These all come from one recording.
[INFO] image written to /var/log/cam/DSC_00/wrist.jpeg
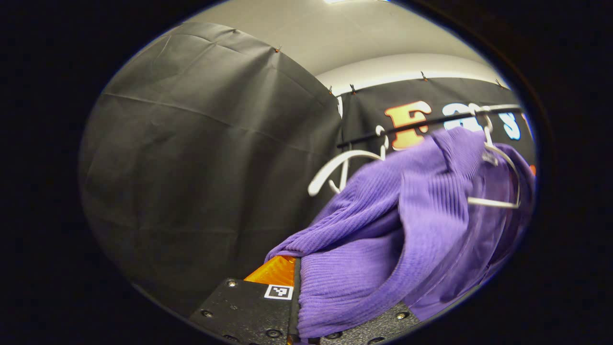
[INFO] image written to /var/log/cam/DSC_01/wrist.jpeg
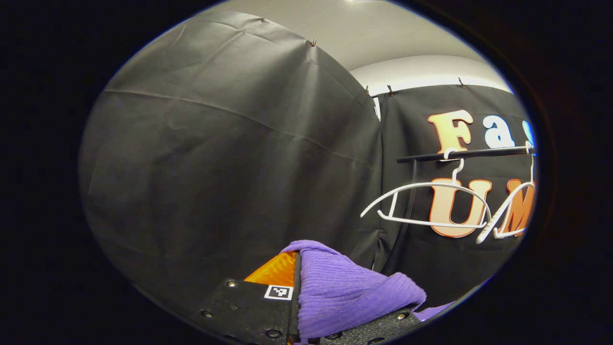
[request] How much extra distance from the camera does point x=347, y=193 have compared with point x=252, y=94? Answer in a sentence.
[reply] Subtracting the depth of point x=252, y=94 from that of point x=347, y=193 gives 24.9 cm.
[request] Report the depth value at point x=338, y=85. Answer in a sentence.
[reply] In camera coordinates, point x=338, y=85 has a depth of 50.1 cm.
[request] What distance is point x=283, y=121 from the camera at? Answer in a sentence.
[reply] The distance from the camera to point x=283, y=121 is 35.3 cm.
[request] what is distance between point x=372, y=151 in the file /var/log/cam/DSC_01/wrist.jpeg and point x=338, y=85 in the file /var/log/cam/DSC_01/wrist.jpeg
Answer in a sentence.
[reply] The distance separating point x=372, y=151 in the file /var/log/cam/DSC_01/wrist.jpeg and point x=338, y=85 in the file /var/log/cam/DSC_01/wrist.jpeg is roughly 36.5 cm.
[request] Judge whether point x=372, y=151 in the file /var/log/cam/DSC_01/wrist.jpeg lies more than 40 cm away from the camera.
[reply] yes
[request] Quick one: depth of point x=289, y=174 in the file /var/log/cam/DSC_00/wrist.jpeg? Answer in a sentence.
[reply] The camera depth at point x=289, y=174 in the file /var/log/cam/DSC_00/wrist.jpeg is 55.0 cm.
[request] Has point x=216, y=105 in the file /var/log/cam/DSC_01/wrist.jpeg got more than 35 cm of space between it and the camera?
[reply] no
